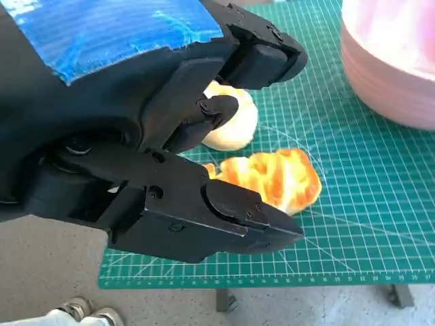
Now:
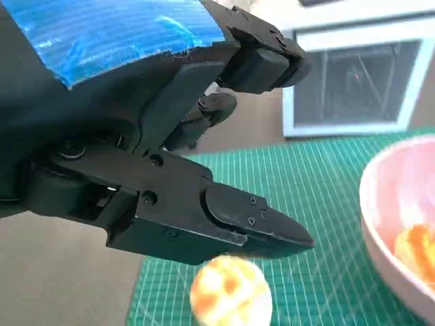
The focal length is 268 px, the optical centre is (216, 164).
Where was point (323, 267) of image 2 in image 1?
[300, 93]
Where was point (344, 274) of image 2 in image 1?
[317, 96]
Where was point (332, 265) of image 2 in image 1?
[308, 91]
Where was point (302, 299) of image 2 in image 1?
[280, 114]
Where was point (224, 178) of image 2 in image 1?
hidden
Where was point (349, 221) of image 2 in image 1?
[328, 59]
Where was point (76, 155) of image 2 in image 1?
on the gripper
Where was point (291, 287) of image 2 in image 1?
[271, 107]
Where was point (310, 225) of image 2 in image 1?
hidden
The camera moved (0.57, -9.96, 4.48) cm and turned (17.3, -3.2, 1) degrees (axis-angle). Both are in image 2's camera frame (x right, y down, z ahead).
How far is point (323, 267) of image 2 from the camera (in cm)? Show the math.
Same point in image 1: (300, 93)
Lens distortion: small
Without the rotation = (300, 93) rotated by (-17.3, 3.2, -1) degrees = (313, 173)
Disparity in y = 173 - 267 = -94 px
Pixels from centre = 173 - 164 = 9 px
Depth = (focal length * move down - pixels from centre * move ahead) / disparity = (268 * (-9.96) - 9 * 4.48) / (-94) = (-2669.28 - 40.32) / (-94) = -2709.6 / (-94) = 28.8 cm
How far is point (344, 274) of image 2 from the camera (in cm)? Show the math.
Same point in image 1: (317, 96)
Lens distortion: small
Without the rotation = (317, 96) rotated by (-17.3, 3.2, -1) degrees = (331, 176)
Disparity in y = 176 - 274 = -98 px
Pixels from centre = 176 - 164 = 12 px
Depth = (focal length * move down - pixels from centre * move ahead) / disparity = (268 * (-9.96) - 12 * 4.48) / (-98) = (-2669.28 - 53.76) / (-98) = -2723.04 / (-98) = 27.8 cm
